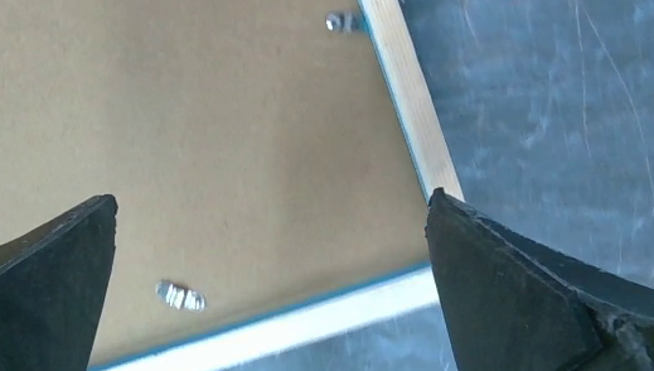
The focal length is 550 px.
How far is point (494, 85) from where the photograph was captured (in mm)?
249

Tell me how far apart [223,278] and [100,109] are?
0.324 feet

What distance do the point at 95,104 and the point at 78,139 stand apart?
19 millimetres

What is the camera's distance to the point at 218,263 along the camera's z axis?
259mm

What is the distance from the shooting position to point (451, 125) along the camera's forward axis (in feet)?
0.827

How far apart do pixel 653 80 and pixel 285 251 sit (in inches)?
7.12

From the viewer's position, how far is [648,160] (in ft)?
0.842

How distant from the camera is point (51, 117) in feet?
0.803

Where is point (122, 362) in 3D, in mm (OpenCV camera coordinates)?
(-100, 86, 264)

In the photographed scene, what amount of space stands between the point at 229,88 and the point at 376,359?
14.6cm

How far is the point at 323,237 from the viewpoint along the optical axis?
25.7 centimetres

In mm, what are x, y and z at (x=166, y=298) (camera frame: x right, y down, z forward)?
(-77, 54, 260)

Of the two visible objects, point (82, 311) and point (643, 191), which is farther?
point (643, 191)

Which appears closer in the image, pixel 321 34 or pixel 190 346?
pixel 321 34

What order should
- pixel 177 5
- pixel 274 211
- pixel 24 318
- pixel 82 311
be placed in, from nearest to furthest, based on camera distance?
pixel 24 318 → pixel 82 311 → pixel 177 5 → pixel 274 211

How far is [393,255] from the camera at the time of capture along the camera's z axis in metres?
0.258

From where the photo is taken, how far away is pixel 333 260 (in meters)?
0.259

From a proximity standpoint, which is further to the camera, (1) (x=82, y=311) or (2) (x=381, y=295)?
(2) (x=381, y=295)

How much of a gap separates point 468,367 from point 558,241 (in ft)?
0.520

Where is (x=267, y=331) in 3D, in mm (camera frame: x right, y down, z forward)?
(-28, 67, 256)

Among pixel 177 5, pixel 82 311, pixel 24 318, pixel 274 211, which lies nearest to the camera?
pixel 24 318

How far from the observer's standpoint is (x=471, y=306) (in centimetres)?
12.0
